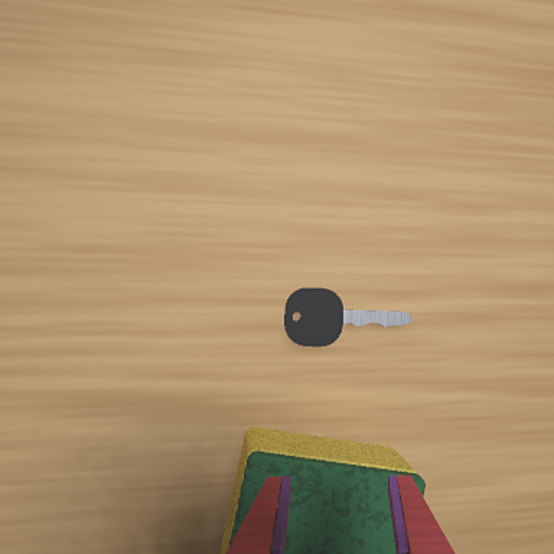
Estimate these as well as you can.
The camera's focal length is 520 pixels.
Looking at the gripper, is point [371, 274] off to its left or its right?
Right, I think.
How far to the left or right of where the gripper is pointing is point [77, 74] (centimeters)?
Something like 10.5 cm to the left.
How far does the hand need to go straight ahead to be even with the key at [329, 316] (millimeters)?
It's 101 mm.
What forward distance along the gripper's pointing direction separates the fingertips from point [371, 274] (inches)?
Roughly 4.4 in.
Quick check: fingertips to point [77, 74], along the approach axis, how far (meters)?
Point [77, 74]: 0.112 m.
